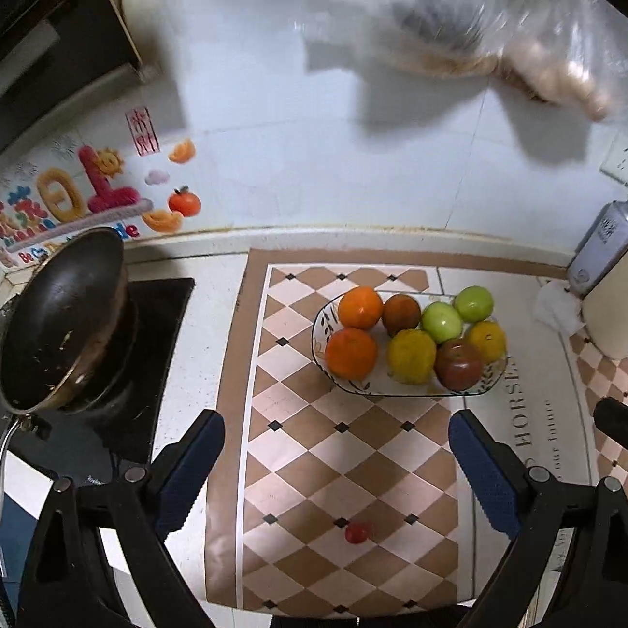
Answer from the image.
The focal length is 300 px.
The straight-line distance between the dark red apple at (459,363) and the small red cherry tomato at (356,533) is 22.8 centimeters.
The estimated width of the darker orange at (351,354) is 6.2 centimeters.
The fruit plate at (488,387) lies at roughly 34.7 centimeters from the camera.
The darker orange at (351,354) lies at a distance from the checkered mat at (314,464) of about 14.1 centimeters.
